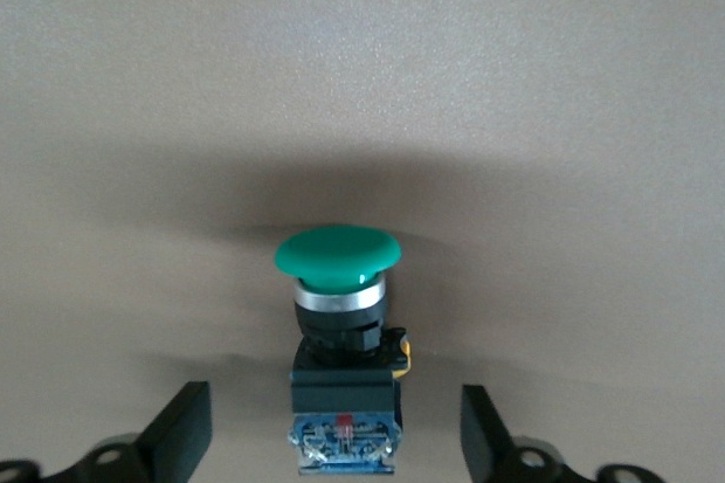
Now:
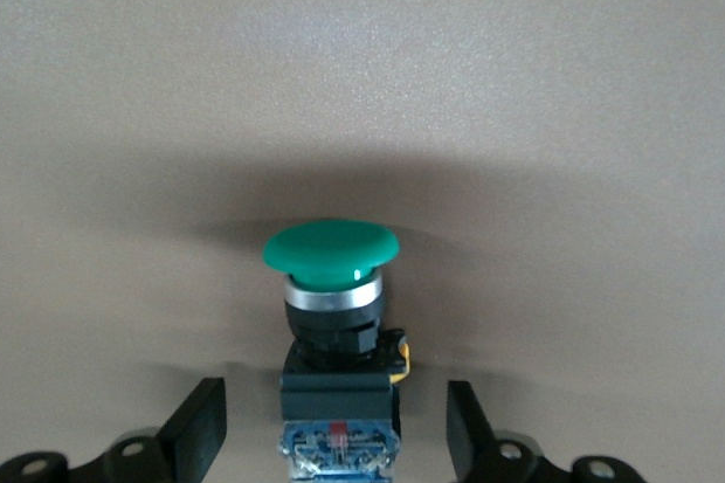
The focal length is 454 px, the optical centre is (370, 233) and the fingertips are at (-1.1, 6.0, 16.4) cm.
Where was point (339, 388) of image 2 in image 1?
[345, 383]
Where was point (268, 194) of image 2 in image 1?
[274, 194]
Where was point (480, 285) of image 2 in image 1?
[476, 285]
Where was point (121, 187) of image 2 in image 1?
[129, 186]
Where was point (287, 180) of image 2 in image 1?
[294, 187]
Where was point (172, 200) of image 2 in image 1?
[181, 199]
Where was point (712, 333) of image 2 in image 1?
[695, 332]
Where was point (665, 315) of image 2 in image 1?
[651, 314]
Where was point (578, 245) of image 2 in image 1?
[568, 249]
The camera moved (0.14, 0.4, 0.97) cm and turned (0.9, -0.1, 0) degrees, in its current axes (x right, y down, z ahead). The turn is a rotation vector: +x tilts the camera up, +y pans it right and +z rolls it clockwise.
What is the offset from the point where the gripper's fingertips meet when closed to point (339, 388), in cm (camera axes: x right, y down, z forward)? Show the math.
Same point in image 1: (345, 383)
Lens distortion: small
Corrected for the turn = (345, 383) rotated by (-0.9, 0.1, 0) degrees = (346, 391)
Shift in x = 346 − 339 = 7 px, too small to triangulate
Depth ≈ 13.1 cm
Right of the camera = (x − centre x) × depth / focal length = (339 − 370) × 13.1 / 454 = -0.9 cm
Down from the camera = (y − centre y) × depth / focal length = (388 − 233) × 13.1 / 454 = 4.5 cm
Offset = (right, down, depth) − fingertips = (-0.9, 4.5, 13.1) − (-1.1, 6.0, 16.4) = (0.2, -1.5, -3.3) cm
Is that point where the fingertips would close? no
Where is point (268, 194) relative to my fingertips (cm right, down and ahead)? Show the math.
Same point in image 1: (274, 194)
Lens distortion: small
Corrected for the turn = (274, 194) rotated by (-0.9, 0.1, 0) degrees = (275, 201)
Shift in x = 275 − 268 = 7 px, too small to triangulate
Depth ≈ 14.7 cm
Right of the camera = (x − centre x) × depth / focal length = (268 − 370) × 14.7 / 454 = -3.3 cm
Down from the camera = (y − centre y) × depth / focal length = (194 − 233) × 14.7 / 454 = -1.3 cm
Offset = (right, down, depth) − fingertips = (-3.3, -1.3, 14.7) − (-1.1, 6.0, 16.4) = (-2.2, -7.3, -1.7) cm
Is that point where the fingertips would close? no
